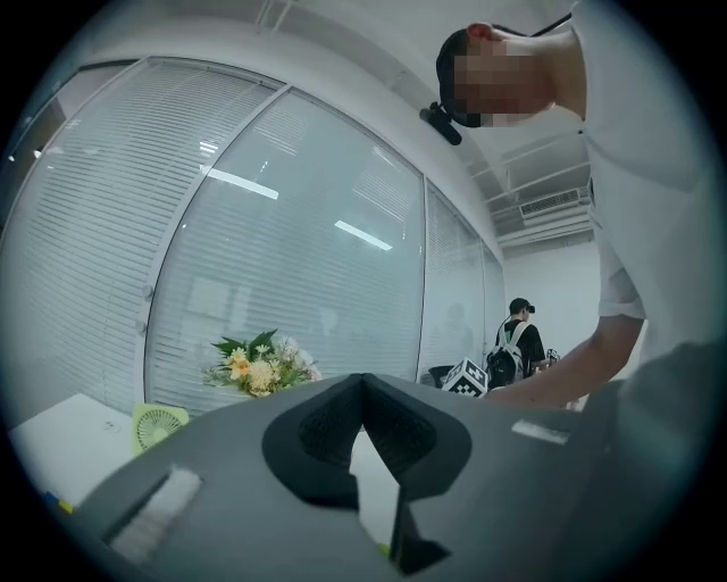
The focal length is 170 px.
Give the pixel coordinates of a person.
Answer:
(520, 341)

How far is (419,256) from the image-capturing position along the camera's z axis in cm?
96.4

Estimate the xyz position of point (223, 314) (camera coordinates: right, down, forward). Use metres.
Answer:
(-0.411, 0.070, 0.417)

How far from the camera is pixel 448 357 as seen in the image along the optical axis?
102.8 cm

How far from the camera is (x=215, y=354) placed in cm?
38.7

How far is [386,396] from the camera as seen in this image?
0.267 feet

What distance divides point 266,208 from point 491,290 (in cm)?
225.9

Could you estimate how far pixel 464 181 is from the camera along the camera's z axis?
180.7 cm

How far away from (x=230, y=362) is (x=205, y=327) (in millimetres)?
195

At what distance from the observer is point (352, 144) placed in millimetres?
776

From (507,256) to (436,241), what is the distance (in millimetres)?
2399

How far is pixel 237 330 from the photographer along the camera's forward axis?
436 millimetres

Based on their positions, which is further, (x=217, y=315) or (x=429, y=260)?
(x=429, y=260)

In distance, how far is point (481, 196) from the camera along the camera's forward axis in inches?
87.50

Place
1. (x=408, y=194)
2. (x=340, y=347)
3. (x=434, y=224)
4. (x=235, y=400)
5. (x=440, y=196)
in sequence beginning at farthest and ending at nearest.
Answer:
(x=440, y=196), (x=434, y=224), (x=408, y=194), (x=340, y=347), (x=235, y=400)

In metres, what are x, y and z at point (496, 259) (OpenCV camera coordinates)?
(1.980, -0.456, 2.165)

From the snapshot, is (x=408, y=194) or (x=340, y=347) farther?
(x=408, y=194)

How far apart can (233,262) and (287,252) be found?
0.18 meters
